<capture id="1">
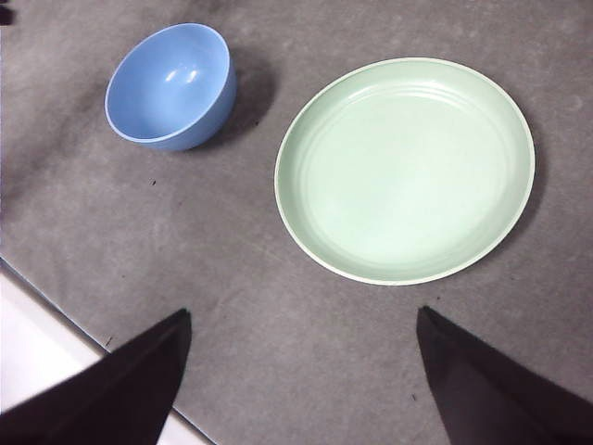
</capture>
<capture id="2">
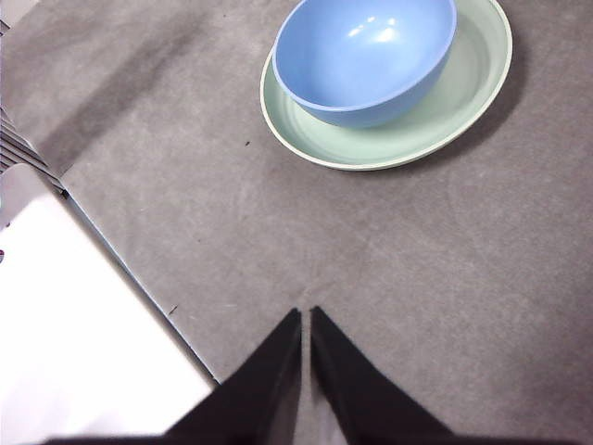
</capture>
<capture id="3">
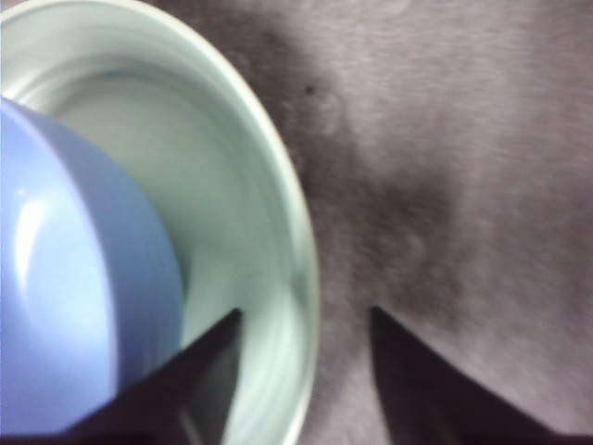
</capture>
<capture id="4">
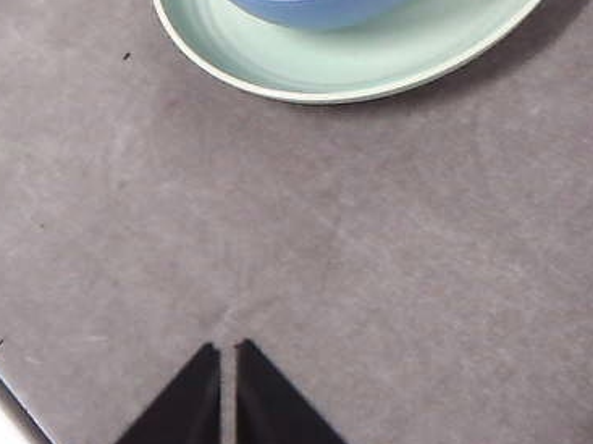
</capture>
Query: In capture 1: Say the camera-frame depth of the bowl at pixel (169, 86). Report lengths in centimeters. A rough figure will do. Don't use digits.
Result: Forty-six centimetres
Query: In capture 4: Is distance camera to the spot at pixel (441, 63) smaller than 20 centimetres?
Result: Nope
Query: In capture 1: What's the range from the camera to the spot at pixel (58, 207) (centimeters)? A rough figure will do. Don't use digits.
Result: Forty-six centimetres
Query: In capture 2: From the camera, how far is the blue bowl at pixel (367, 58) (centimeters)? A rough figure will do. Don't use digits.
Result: Thirty-seven centimetres
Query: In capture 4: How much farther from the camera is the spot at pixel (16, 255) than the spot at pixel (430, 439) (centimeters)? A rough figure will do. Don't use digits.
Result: Seven centimetres
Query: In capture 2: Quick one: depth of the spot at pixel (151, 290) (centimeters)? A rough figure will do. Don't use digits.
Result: Thirty-five centimetres
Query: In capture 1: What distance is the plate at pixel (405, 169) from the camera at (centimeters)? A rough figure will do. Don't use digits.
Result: Thirty-six centimetres
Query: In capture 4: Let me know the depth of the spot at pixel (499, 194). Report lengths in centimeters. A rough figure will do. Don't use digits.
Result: Thirty centimetres
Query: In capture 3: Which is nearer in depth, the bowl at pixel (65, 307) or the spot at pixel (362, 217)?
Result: The spot at pixel (362, 217)
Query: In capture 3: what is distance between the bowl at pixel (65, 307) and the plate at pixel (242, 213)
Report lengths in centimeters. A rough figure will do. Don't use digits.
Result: Eight centimetres
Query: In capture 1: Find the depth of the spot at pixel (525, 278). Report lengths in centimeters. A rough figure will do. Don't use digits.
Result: Thirty centimetres
